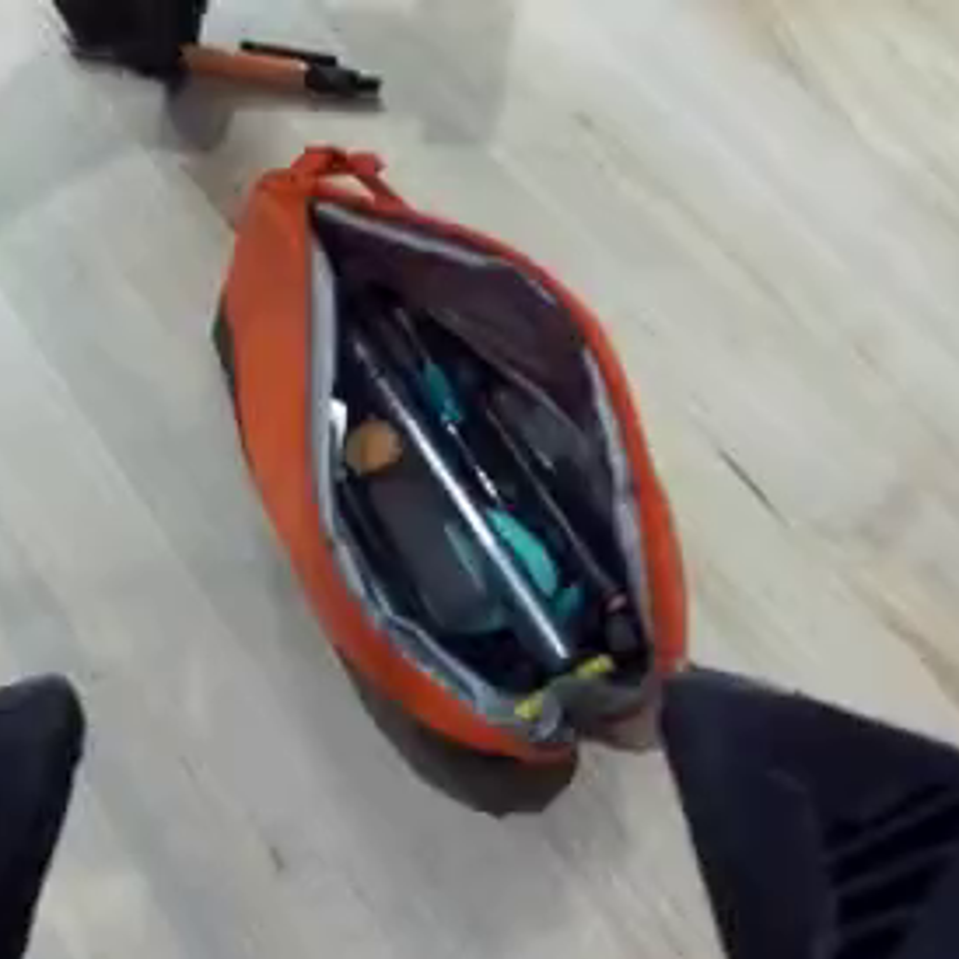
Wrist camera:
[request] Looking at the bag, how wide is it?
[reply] About 11.2 centimeters
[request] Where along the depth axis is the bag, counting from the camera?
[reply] About 41.9 centimeters
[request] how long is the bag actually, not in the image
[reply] About 21.7 centimeters
